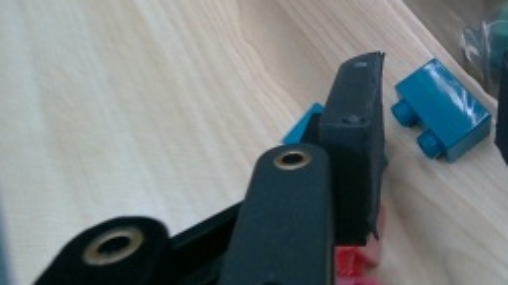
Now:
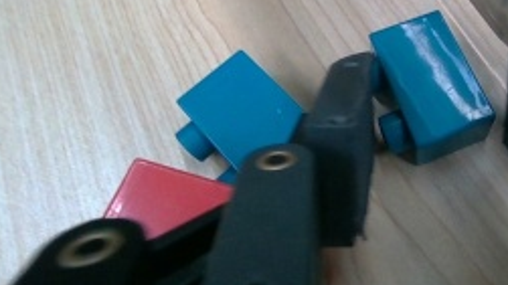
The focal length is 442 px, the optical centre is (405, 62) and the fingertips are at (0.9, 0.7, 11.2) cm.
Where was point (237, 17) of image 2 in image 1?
[300, 81]
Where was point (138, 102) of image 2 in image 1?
[244, 149]
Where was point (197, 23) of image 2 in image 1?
[273, 89]
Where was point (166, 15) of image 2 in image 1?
[251, 87]
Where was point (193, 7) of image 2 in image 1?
[268, 78]
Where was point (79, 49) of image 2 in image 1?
[198, 118]
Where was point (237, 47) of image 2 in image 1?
[307, 102]
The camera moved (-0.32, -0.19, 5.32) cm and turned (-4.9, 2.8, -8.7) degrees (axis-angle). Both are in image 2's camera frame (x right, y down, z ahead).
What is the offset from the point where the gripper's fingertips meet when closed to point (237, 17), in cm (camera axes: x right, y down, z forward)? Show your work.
Match in image 1: (300, 81)
Lens distortion: small
Without the rotation = (300, 81) rotated by (4.9, -2.8, 8.7) degrees = (278, 25)
Disparity in x = 278 - 237 = 41 px
Pixels from centre = 278 - 405 = -127 px
Depth = (focal length * move right - pixels from centre * move ahead) / disparity = (442 * (-0.32) - (-127) * 5.32) / 41 = (-141.44 - (-675.64)) / 41 = 534.2 / 41 = 13.0 cm
Right of the camera = (x - centre x) * depth / focal length = (237 - 405) * 13.0 / 442 = -4.9 cm
Down from the camera = (y - centre y) * depth / focal length = (17 - 62) * 13.0 / 442 = -1.3 cm
Offset = (right, down, depth) - fingertips = (-4.9, -1.3, 13.0) - (0.9, 0.7, 11.2) = (-5.8, -2.0, 1.8) cm
Is that point where the fingertips would close? no
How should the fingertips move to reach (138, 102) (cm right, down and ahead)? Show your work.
Match in image 1: (244, 149)
Lens distortion: small
Without the rotation = (244, 149) rotated by (4.9, -2.8, 8.7) degrees = (212, 85)
Disparity in x = 212 - 138 = 74 px
Pixels from centre = 212 - 405 = -193 px
Depth = (focal length * move right - pixels from centre * move ahead) / disparity = (442 * (-0.32) - (-193) * 5.32) / 74 = (-141.44 - (-1026.76)) / 74 = 885.32 / 74 = 12.0 cm
Right of the camera = (x - centre x) * depth / focal length = (138 - 405) * 12.0 / 442 = -7.2 cm
Down from the camera = (y - centre y) * depth / focal length = (102 - 62) * 12.0 / 442 = 1.1 cm
Offset = (right, down, depth) - fingertips = (-7.2, 1.1, 12.0) - (0.9, 0.7, 11.2) = (-8.1, 0.4, 0.8) cm
Is that point where the fingertips would close? no
